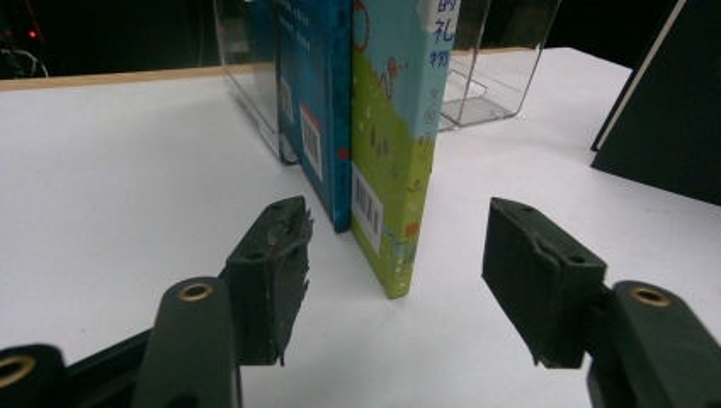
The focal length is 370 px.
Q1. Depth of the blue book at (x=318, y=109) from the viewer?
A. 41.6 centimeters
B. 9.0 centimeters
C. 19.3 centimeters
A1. C

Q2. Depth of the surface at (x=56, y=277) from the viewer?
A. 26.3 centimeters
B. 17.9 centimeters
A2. B

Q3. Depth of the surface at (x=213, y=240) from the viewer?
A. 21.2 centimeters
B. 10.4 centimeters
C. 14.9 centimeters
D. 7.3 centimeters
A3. A

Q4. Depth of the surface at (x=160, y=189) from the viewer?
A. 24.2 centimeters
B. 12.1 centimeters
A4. A

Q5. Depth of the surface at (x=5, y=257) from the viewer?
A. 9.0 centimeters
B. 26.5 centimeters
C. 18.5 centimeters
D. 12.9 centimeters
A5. C

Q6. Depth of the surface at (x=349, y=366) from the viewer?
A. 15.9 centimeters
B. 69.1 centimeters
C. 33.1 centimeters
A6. A

